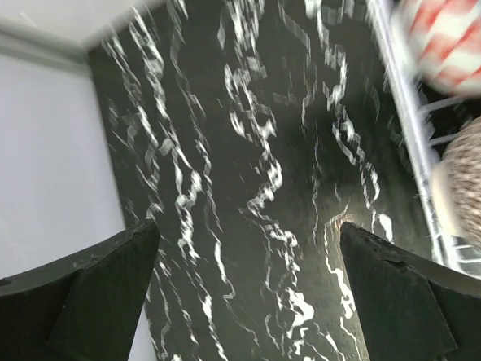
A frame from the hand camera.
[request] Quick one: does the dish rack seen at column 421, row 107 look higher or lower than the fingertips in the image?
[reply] Higher.
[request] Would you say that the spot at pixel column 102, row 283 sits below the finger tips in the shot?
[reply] Yes.
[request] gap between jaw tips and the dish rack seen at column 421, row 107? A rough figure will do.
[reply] About 9 inches.
